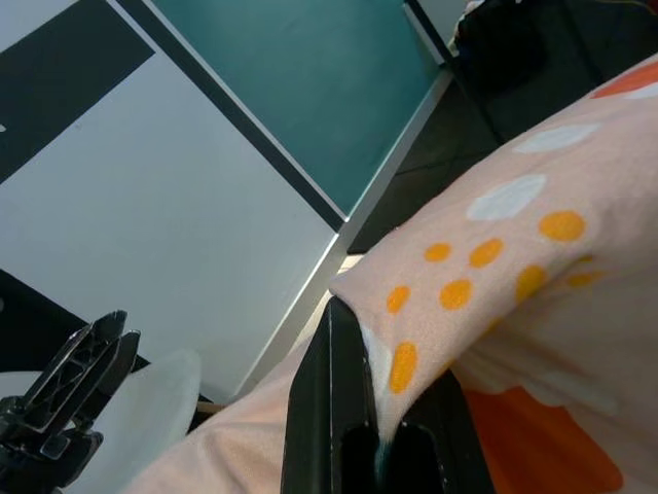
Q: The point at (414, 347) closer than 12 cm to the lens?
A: Yes
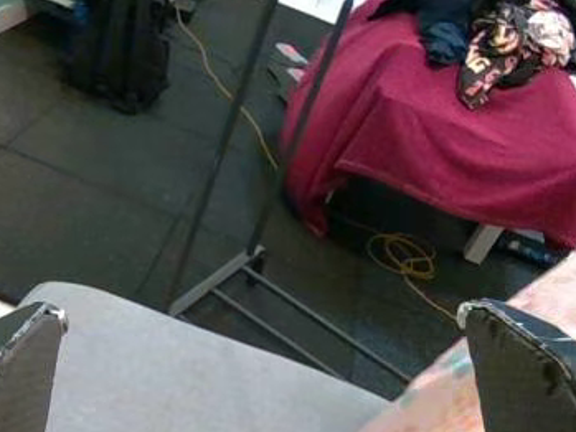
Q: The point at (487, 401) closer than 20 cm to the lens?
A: Yes
